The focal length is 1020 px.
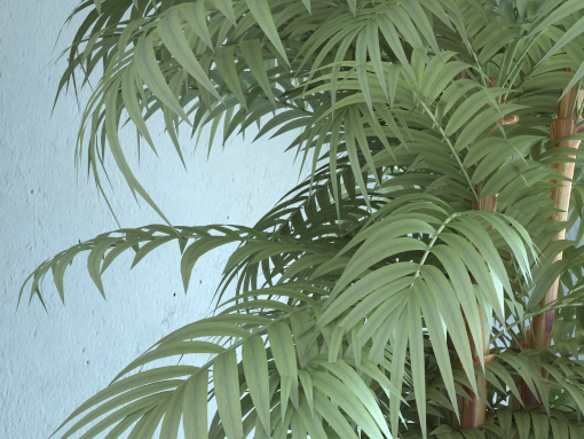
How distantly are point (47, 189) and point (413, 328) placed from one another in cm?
129

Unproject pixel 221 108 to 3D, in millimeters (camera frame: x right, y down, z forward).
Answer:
(-82, -130, 1226)

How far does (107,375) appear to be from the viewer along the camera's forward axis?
6.46 ft

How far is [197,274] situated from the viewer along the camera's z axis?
2076mm

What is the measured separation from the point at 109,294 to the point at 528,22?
1.19 m

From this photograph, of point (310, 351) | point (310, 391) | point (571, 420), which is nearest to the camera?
point (310, 391)

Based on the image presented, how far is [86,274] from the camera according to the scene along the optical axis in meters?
1.96

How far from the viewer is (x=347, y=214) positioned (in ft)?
3.82

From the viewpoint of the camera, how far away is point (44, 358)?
1911 mm

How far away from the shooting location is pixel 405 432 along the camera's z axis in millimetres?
1111

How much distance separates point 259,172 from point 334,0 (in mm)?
1256

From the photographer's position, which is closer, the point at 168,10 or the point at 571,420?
the point at 168,10

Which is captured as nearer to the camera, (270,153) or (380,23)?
(380,23)

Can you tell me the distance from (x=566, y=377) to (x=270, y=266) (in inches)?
48.1

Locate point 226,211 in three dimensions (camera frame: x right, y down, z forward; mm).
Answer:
(-134, -15, 2115)

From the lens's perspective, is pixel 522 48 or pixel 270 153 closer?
pixel 522 48

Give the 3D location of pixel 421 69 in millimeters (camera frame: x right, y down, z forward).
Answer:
(107, -123, 840)

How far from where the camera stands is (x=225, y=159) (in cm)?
212

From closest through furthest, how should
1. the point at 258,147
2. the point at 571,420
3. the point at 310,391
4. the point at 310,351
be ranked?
1. the point at 310,391
2. the point at 310,351
3. the point at 571,420
4. the point at 258,147

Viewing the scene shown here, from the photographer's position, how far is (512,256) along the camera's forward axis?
1.04 m

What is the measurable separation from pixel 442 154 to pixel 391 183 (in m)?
0.06

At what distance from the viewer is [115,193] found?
6.56ft

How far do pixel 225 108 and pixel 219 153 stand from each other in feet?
2.92
